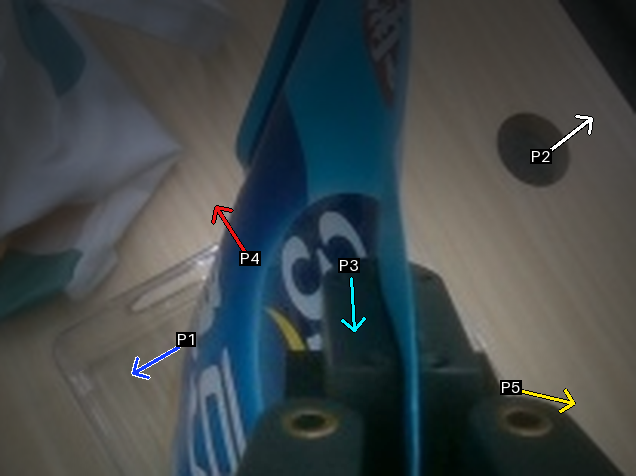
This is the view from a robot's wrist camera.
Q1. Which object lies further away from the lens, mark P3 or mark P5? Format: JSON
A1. {"answer": "mark P5"}

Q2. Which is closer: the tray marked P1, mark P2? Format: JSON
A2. {"answer": "tray marked P1"}

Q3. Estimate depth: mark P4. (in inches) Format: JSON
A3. {"answer_in": 14.1}

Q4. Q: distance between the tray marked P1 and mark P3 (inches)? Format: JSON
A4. {"answer_in": 10.1}

